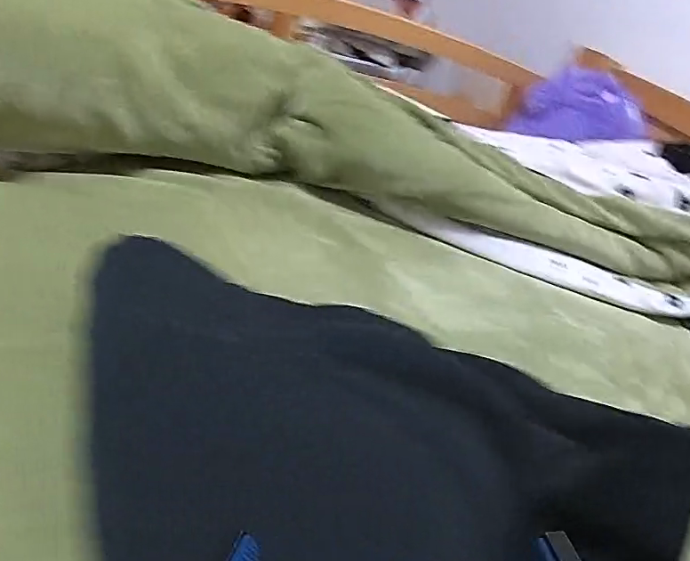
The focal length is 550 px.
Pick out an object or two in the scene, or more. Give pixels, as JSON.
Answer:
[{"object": "dark navy garment", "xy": [368, 495]}]

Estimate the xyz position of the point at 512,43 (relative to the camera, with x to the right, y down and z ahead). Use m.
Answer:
(0.545, -0.846, 1.709)

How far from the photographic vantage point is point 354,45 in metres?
2.05

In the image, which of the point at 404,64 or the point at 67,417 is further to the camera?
the point at 404,64

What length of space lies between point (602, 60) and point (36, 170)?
4.584 ft

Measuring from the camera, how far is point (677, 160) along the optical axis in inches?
34.26

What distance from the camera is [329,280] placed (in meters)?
0.52

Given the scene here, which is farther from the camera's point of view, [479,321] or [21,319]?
[479,321]

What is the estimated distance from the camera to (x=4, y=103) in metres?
0.47

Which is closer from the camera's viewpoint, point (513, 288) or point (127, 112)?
point (127, 112)

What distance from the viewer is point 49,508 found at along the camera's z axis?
0.23m

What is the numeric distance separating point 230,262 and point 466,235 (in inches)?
13.11

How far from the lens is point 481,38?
1.85 metres

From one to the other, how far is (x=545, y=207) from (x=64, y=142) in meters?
0.60

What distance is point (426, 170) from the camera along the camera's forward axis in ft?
2.20

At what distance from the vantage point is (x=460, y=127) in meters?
0.82

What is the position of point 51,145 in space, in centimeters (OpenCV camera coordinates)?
(-32.3, -16.4, 53.4)

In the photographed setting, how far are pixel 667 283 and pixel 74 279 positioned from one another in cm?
82.6
